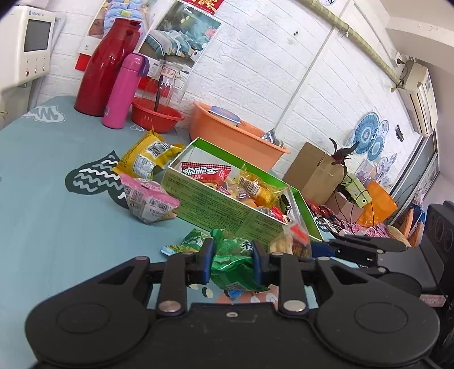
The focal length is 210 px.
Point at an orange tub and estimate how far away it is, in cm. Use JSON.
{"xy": [243, 141], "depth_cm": 56.8}
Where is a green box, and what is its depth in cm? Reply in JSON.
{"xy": [204, 206], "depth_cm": 30.0}
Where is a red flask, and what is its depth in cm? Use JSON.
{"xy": [119, 43], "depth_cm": 39.0}
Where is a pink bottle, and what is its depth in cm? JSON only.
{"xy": [136, 65], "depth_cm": 38.8}
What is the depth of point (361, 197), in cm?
102.6
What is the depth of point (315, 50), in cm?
70.9
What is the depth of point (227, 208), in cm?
29.8
